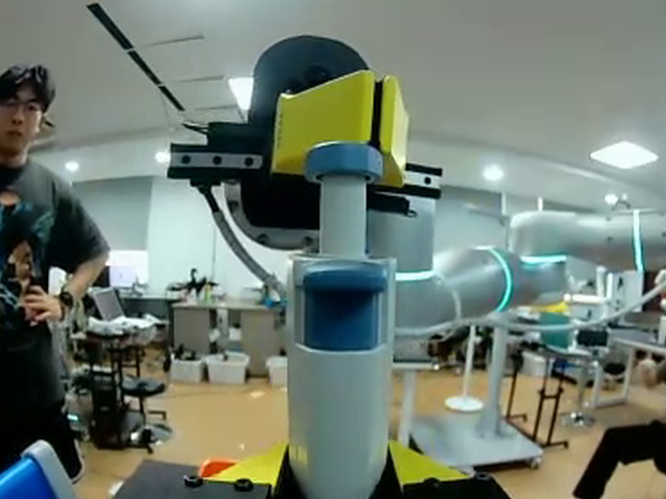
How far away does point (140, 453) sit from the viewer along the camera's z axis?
189.6 cm

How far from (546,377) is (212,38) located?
316.1 cm

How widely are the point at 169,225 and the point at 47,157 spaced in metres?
2.132

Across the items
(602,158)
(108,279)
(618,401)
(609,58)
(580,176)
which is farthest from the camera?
(108,279)

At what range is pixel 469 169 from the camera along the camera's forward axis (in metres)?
4.650

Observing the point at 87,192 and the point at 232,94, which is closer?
the point at 232,94

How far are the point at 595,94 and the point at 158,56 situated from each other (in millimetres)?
3214

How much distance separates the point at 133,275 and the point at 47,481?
5681mm

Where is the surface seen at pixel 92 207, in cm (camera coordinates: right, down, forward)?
(-380.7, -79.7, 520.1)

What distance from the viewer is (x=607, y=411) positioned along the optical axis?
106.28 inches

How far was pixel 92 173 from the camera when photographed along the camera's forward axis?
4.786 m

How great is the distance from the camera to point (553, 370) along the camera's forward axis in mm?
4030

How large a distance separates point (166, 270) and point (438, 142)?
13.227 feet

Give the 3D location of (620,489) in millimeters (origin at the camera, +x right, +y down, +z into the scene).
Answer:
(1755, 1358, 1455)

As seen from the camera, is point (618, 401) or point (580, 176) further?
point (580, 176)

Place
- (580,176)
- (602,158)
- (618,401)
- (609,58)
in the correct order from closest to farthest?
(609,58), (618,401), (602,158), (580,176)

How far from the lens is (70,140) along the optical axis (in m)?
3.508

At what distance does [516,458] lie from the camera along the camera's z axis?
1868mm

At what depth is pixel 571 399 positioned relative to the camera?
318.0 cm

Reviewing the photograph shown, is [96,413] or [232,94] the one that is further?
[232,94]

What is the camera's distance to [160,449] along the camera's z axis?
6.568ft

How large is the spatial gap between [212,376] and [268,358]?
637 millimetres

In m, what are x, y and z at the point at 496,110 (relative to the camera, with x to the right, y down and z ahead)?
(1.426, -1.276, 3.018)
